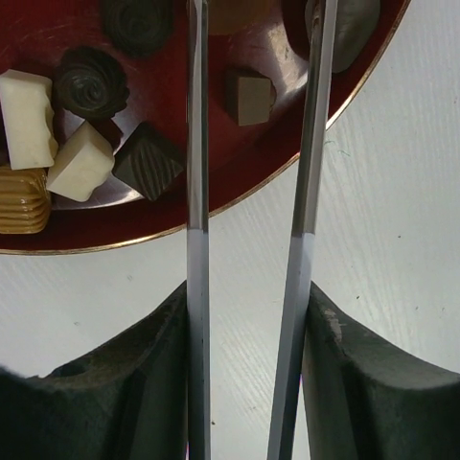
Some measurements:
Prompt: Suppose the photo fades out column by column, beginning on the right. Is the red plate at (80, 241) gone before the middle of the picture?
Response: No

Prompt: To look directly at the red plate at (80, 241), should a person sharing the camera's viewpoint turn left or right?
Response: Left

